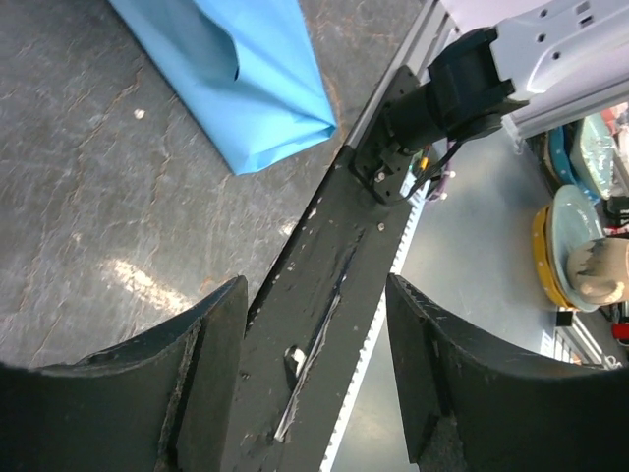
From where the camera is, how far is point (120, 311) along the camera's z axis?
24.2cm

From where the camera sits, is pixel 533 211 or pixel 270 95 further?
pixel 533 211

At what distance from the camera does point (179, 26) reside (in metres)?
0.260

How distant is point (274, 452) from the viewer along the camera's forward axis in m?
0.288

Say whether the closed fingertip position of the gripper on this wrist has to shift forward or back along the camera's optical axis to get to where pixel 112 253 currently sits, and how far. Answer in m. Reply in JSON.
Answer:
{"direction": "forward", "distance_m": 0.097}

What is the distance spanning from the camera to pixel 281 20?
28.9 centimetres

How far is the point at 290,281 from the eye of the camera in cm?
32.9

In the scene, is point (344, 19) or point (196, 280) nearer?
point (196, 280)

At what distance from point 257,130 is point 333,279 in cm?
14.9

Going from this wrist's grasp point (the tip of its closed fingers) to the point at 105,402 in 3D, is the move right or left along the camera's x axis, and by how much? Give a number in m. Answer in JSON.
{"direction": "left", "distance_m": 0.029}

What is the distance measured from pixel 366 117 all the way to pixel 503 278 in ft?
1.067

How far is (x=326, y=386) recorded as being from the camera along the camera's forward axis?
0.329 m

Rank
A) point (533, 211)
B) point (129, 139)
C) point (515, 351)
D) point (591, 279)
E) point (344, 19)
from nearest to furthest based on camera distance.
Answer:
1. point (515, 351)
2. point (129, 139)
3. point (344, 19)
4. point (591, 279)
5. point (533, 211)

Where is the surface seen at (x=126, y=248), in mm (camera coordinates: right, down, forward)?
(-127, 7, 252)

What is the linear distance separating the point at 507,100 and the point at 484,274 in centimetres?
27.7

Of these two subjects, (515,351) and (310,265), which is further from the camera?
(310,265)

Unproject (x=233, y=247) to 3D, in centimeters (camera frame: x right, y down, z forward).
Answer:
(-6.8, 0.8, 30.2)

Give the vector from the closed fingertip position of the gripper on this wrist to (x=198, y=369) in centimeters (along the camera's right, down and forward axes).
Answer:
(-2.8, 1.3, -5.7)

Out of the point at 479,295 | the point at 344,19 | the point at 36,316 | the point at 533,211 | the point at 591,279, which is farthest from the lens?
the point at 533,211

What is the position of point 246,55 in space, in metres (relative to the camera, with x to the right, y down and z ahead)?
(-0.047, -0.115, 0.243)

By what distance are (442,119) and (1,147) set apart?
354 millimetres

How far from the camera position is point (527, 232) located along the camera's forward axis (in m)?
0.652

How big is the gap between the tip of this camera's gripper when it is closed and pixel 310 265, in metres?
0.196

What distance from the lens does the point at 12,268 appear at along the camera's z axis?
0.697 ft

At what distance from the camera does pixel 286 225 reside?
0.338 meters

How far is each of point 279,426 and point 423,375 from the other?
234 mm
